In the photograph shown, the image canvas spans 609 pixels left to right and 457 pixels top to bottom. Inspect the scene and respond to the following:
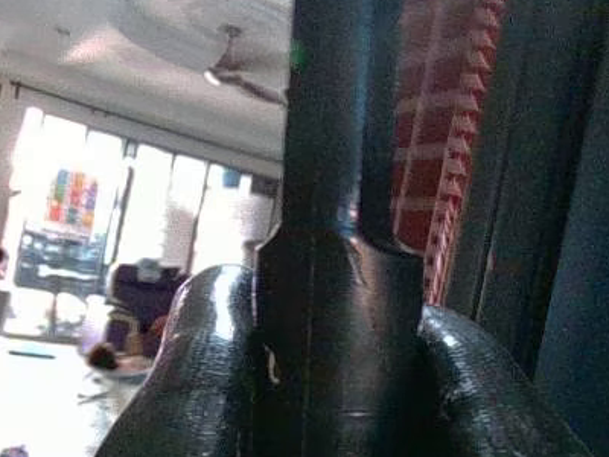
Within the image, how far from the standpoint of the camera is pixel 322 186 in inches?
2.85

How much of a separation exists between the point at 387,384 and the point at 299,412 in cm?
1.1

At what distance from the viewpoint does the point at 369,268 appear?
0.069m

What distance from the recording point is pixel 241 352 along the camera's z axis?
69 mm

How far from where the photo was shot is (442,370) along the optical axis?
7.1 cm

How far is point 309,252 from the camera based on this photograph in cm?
7.0

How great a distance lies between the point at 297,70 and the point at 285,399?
1.52 inches

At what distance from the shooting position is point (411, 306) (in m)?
0.073

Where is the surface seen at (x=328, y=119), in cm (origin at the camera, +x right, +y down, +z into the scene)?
(0.3, -1.2, 7.2)

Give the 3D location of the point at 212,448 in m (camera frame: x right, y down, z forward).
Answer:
(-0.009, 0.021, 0.058)

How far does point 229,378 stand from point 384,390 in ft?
0.060

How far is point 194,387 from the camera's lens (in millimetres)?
63

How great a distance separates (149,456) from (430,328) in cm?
3.7

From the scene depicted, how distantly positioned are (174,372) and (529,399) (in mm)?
39

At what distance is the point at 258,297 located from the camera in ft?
0.242

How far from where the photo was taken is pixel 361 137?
0.238 feet

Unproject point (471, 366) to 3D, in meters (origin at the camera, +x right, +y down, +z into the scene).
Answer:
(0.019, 0.016, 0.070)
